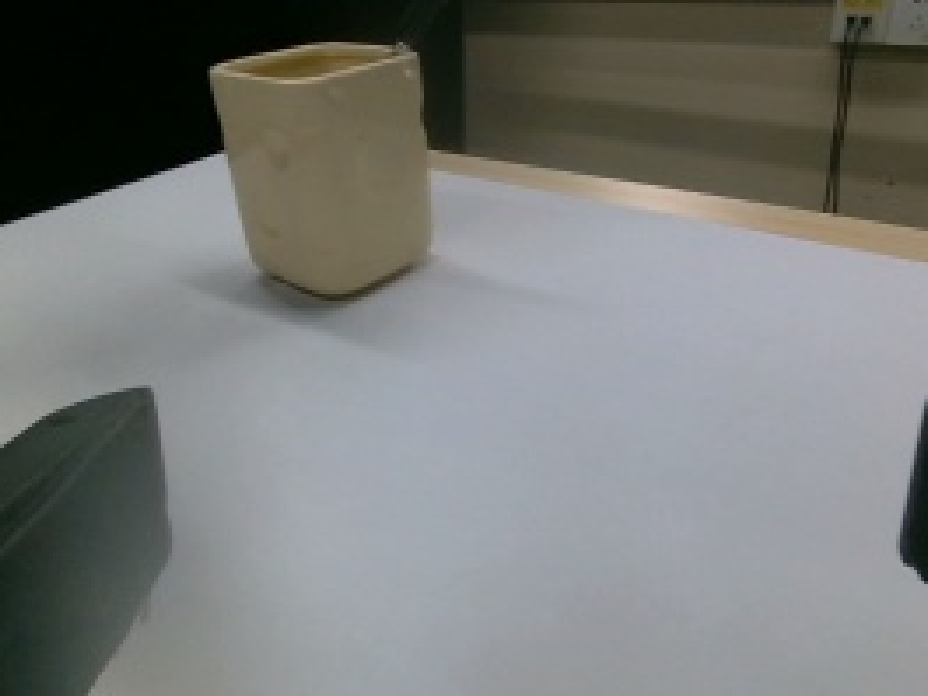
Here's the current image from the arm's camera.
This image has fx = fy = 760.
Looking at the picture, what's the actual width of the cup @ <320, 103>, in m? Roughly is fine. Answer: 0.10 meters.
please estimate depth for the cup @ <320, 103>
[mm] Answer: 330 millimeters.
